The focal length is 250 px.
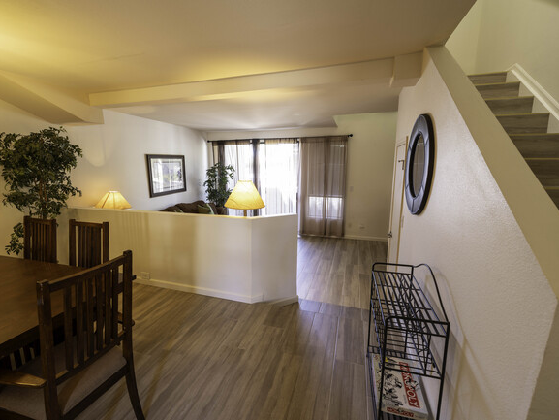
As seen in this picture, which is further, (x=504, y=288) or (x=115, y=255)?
(x=115, y=255)

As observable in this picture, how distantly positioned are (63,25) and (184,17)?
778mm

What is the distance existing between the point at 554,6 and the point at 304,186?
4.22m

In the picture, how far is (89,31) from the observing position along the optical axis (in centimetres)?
161

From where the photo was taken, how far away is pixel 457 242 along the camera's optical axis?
1251mm

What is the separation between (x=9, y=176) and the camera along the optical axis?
2.45 meters

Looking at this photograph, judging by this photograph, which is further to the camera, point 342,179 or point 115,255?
point 342,179

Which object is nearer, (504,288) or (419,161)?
(504,288)

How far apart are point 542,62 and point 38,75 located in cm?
451

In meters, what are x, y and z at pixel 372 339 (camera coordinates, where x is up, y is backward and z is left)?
(-1.18, -2.35, -0.85)

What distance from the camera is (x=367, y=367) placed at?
197cm

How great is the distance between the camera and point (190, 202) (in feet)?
19.6

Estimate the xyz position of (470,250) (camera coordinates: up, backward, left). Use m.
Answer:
(-0.17, -1.11, -0.82)

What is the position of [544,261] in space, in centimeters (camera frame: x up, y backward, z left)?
(-13, -68, -69)

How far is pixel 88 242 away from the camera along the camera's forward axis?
188 centimetres

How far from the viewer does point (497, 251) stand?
0.89m

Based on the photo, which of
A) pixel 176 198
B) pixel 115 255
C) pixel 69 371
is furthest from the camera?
pixel 176 198

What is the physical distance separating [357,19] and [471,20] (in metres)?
2.92

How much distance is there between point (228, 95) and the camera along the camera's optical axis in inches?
104

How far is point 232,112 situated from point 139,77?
170cm

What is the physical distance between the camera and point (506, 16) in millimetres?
2719

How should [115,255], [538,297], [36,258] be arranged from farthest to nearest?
[115,255], [36,258], [538,297]

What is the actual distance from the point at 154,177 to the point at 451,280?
191 inches
